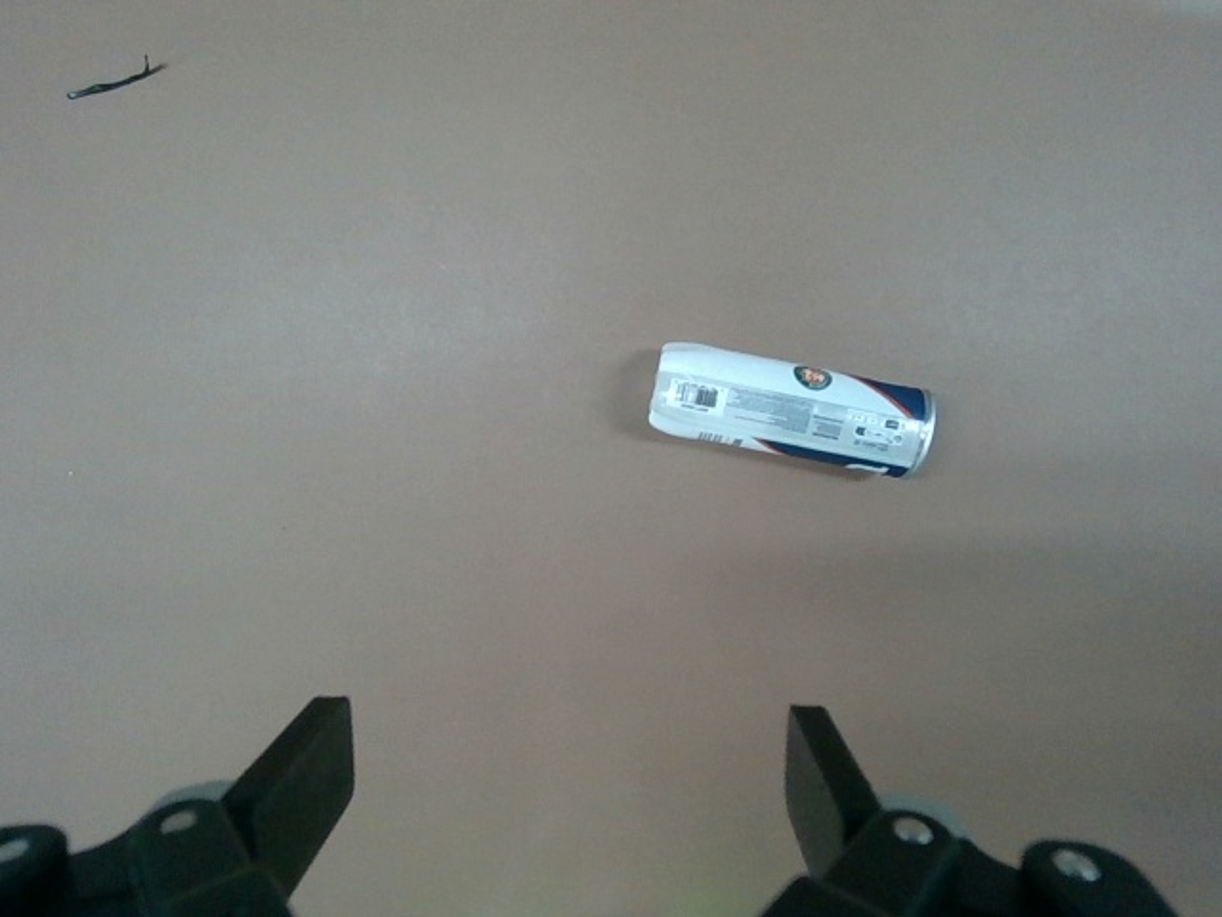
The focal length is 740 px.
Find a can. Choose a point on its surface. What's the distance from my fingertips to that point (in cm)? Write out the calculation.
Where the fingertips would meet: at (570, 746), depth ~ 16.4 cm
Can: at (718, 396), depth ~ 56.1 cm
Forward = object depth - fingertip depth = 56.1 - 16.4 = 39.7 cm
Right of the fingertips ~ 8.7 cm
Down from the fingertips ~ -11.5 cm
Straight-line distance = sqrt(forward**2 + right**2 + down**2) = sqrt(39.7**2 + 8.7**2 + (-11.5)**2) = 42.2 cm
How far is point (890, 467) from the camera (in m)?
0.577
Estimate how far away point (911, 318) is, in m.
0.622
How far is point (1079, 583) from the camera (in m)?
0.644
